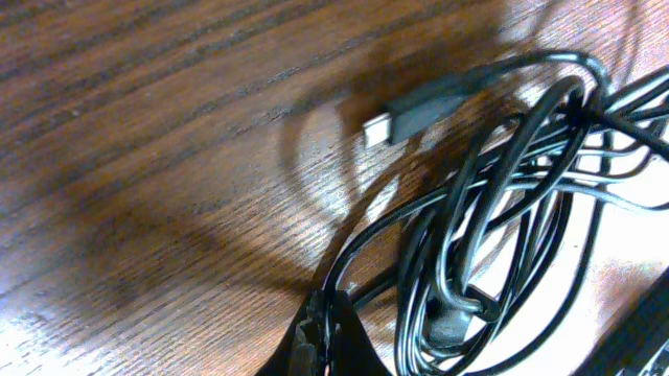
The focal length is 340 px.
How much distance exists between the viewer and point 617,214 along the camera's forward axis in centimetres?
20.4

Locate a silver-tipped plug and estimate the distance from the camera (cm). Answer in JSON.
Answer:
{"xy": [392, 123], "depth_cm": 8.8}

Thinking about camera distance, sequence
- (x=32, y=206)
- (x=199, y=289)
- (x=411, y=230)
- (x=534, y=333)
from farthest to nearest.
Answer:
(x=534, y=333)
(x=411, y=230)
(x=199, y=289)
(x=32, y=206)

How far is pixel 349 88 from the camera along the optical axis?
0.08 metres

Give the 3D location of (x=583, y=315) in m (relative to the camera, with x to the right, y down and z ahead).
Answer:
(0.181, 0.093, 0.245)

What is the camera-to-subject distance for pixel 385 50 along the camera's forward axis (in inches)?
3.19

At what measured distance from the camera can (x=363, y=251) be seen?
0.333 feet

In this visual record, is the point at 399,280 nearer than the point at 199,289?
No

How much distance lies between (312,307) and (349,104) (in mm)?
50

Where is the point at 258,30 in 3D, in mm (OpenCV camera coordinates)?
(-15, -31, 65)

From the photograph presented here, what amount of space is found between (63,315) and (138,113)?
43 millimetres

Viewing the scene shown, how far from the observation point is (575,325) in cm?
24.3

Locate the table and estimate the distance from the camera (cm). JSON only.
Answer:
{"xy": [137, 157], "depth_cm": 6.3}

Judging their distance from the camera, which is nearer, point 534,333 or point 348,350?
point 348,350

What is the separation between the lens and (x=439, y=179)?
0.11m

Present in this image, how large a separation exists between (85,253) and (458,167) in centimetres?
10.1

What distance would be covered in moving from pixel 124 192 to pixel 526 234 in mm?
139

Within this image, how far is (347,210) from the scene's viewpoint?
0.09 meters

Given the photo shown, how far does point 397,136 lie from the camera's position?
0.296 feet
